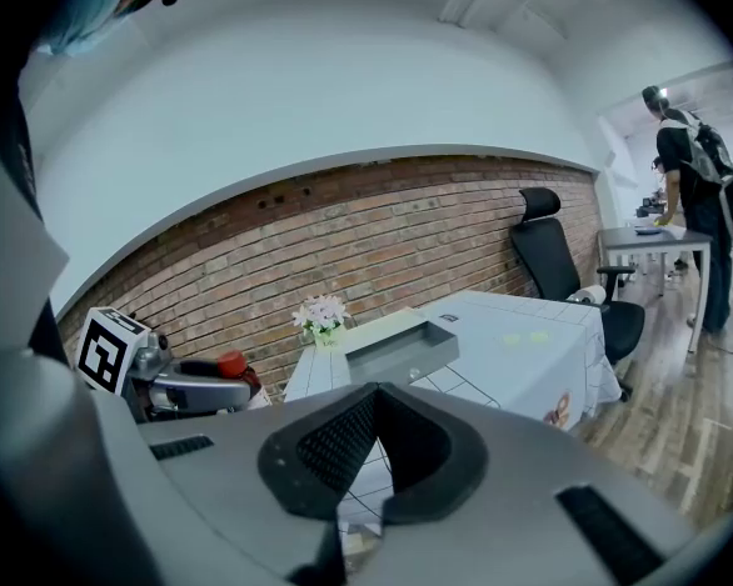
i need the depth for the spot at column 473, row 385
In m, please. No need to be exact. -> 0.29 m
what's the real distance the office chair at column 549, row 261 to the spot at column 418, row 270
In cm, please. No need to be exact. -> 80 cm
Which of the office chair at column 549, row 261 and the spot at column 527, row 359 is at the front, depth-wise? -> The spot at column 527, row 359
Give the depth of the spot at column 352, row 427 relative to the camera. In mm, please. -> 78 mm
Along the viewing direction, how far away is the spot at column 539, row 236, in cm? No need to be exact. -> 83 cm
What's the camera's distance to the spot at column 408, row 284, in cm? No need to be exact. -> 84 cm
